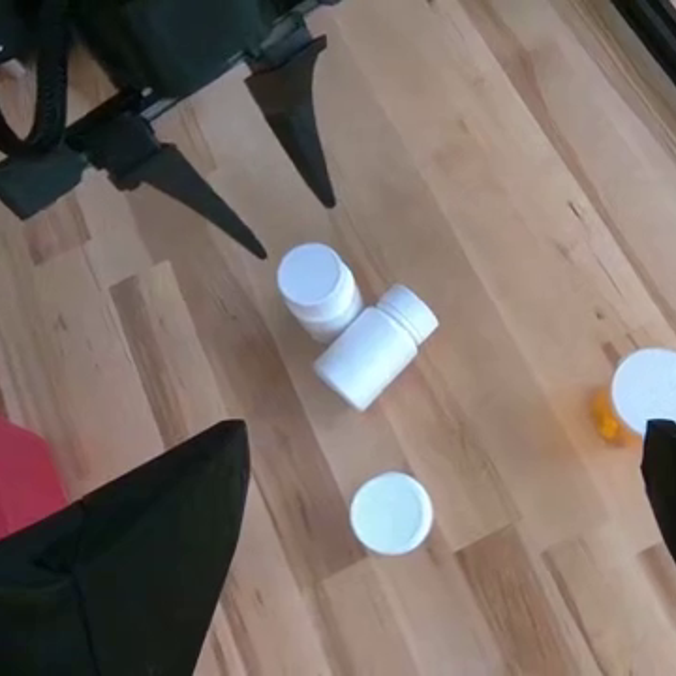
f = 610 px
How far are the tips of the gripper jaws from the lone upright bottle at (x=391, y=511) in inches?
=> 7.4 inches
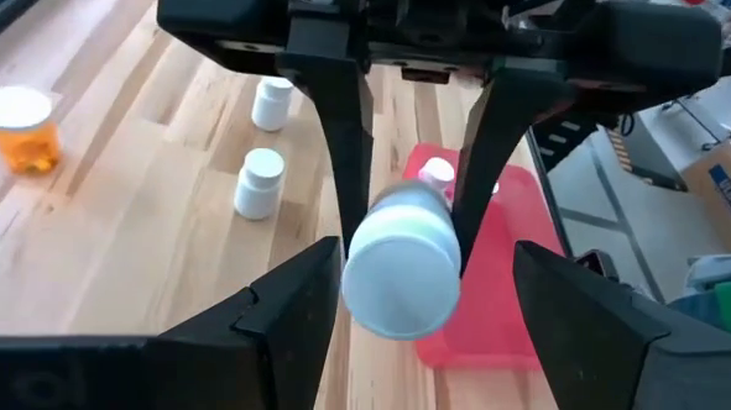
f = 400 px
How far are the tips of the gripper jaws from the orange bottle at (x=25, y=132) in inches?
=> 14.7 inches
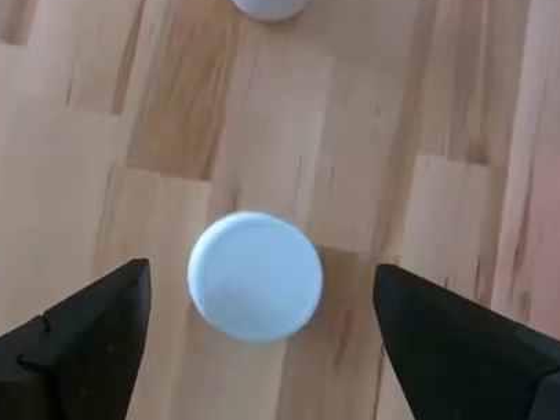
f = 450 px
How far are the tips of the gripper jaws from the white bottle at (x=255, y=274) in inches?
=> 0.5 inches
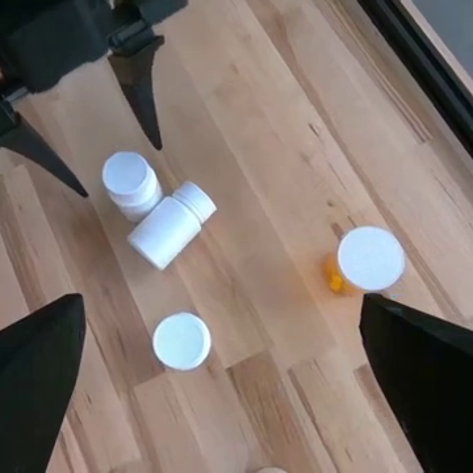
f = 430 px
How far are the tips of the gripper jaws from the orange bottle at (x=365, y=260) in inches?
=> 8.4 inches
